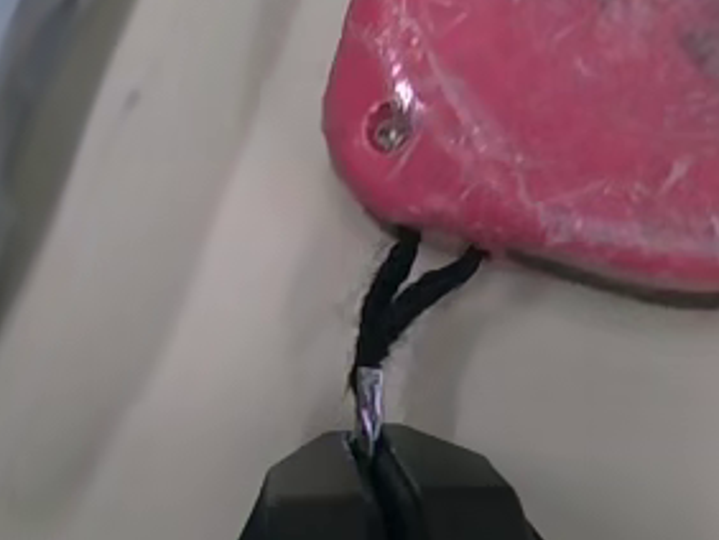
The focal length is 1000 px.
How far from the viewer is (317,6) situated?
0.11m

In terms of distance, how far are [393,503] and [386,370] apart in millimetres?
20

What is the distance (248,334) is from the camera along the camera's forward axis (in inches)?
4.03

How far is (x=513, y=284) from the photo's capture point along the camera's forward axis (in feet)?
0.33

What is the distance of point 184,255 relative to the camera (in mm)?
105

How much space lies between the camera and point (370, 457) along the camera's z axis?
94 millimetres

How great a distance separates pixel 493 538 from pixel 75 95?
67 mm

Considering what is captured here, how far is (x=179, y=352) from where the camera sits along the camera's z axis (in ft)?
0.34

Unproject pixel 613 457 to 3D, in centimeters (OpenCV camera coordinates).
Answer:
(2.4, 1.8, 9.5)

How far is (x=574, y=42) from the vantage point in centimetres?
9.1

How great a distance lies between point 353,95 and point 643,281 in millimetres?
31

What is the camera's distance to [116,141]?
108 mm

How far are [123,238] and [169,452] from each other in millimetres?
24

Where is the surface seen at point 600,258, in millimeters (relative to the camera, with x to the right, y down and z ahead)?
(21, -1, 90)

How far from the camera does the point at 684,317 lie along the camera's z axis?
0.10 m

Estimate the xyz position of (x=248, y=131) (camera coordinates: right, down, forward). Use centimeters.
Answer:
(-1.2, -1.4, 10.6)

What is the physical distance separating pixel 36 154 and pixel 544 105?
2.16 inches
